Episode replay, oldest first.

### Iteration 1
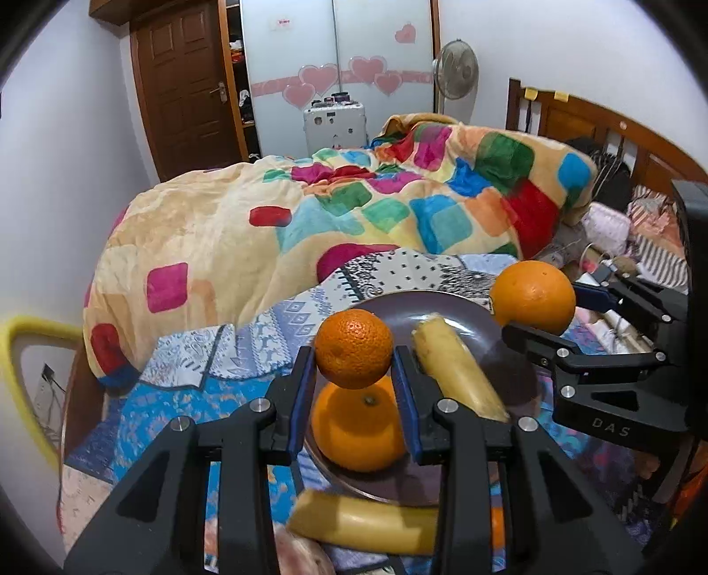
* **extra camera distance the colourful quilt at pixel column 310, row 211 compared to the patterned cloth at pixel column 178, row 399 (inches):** 8

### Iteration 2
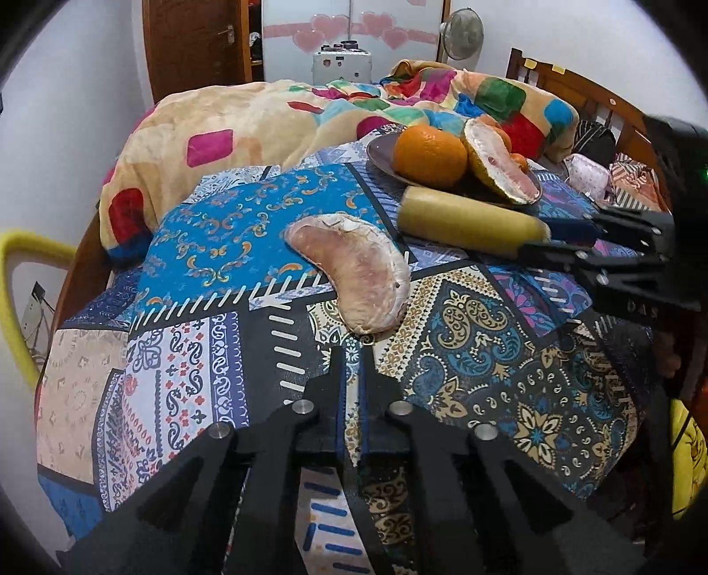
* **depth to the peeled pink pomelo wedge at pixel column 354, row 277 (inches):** 6

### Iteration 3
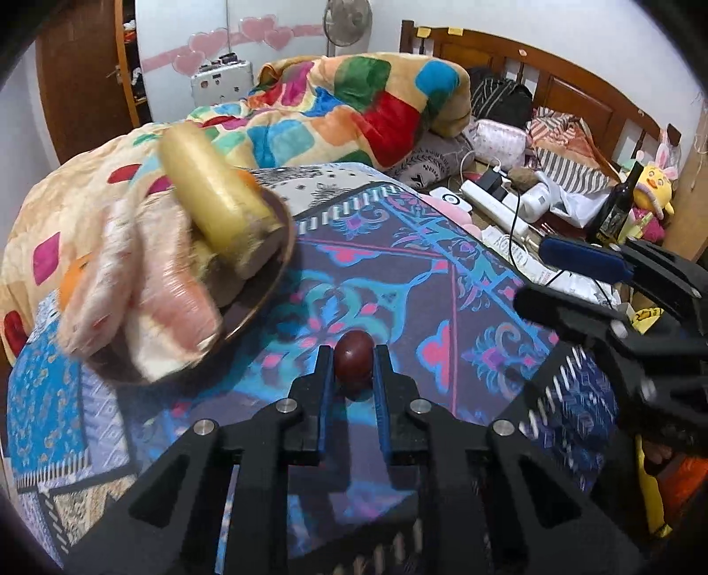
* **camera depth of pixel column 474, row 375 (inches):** 5
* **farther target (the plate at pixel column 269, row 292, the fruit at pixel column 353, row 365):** plate
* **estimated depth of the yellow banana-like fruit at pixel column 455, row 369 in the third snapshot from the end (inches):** 7
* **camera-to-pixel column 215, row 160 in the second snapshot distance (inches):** 15

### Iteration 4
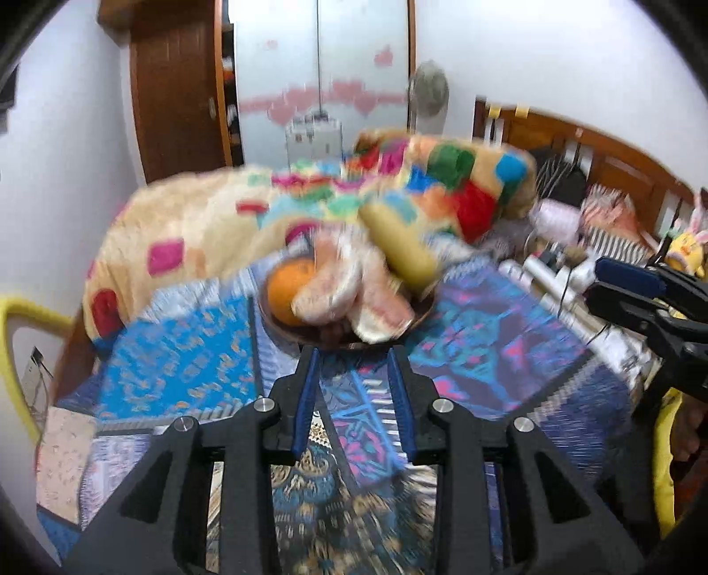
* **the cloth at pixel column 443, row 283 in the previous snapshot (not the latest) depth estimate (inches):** 7
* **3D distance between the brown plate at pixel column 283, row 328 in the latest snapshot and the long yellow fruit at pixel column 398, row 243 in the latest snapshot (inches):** 5
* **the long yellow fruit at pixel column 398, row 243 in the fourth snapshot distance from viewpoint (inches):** 10
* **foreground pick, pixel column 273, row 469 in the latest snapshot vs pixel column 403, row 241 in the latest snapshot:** pixel column 273, row 469 in the latest snapshot
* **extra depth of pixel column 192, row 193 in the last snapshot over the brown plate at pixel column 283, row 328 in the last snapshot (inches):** 16
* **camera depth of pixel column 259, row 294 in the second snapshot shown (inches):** 6
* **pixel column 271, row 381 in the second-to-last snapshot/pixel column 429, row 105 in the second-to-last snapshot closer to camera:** pixel column 271, row 381 in the second-to-last snapshot
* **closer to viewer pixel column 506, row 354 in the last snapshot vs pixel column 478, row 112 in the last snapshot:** pixel column 506, row 354 in the last snapshot
